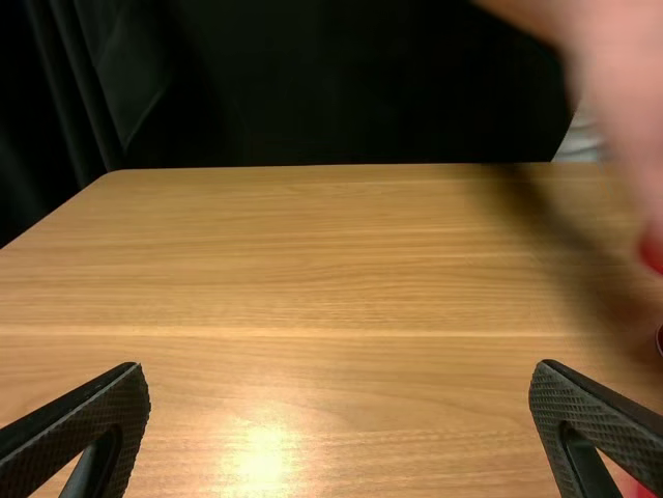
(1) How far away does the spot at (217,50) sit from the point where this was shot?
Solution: 594 millimeters
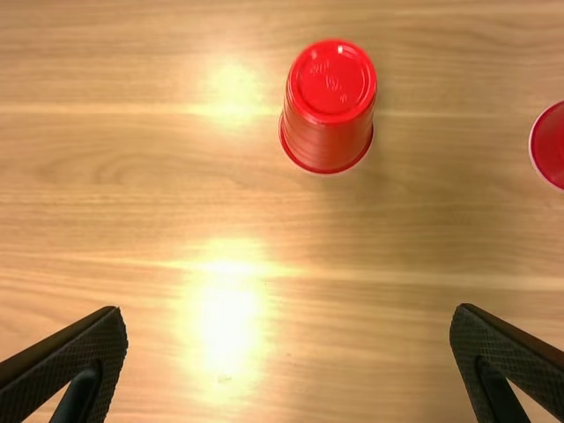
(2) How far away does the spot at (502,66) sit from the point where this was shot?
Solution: 341 millimeters
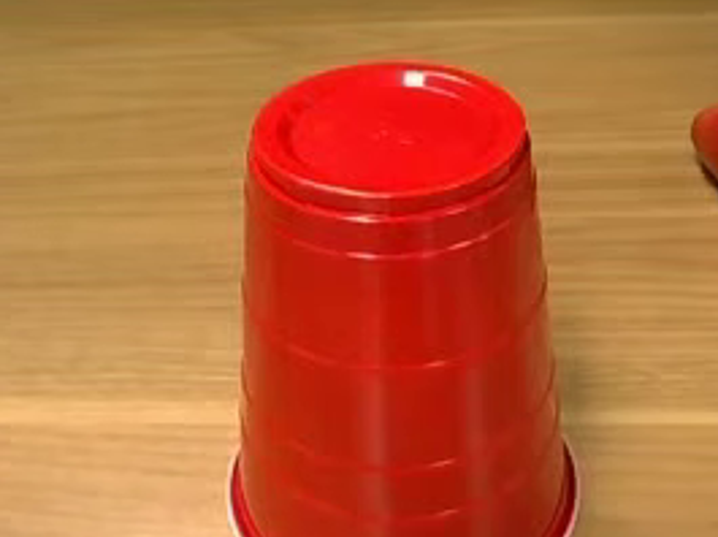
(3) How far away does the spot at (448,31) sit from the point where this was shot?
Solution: 537 millimeters
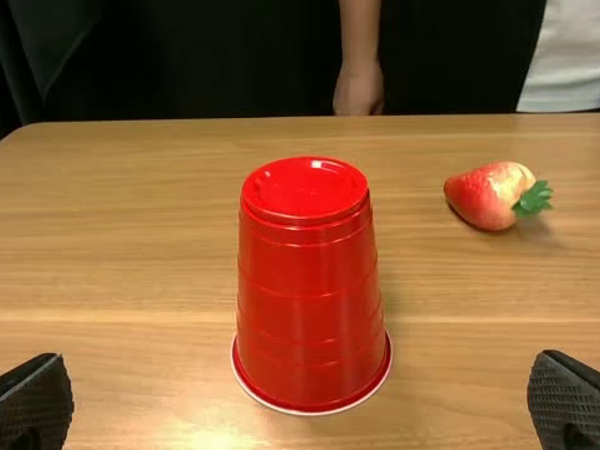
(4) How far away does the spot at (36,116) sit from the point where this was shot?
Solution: 669 millimeters
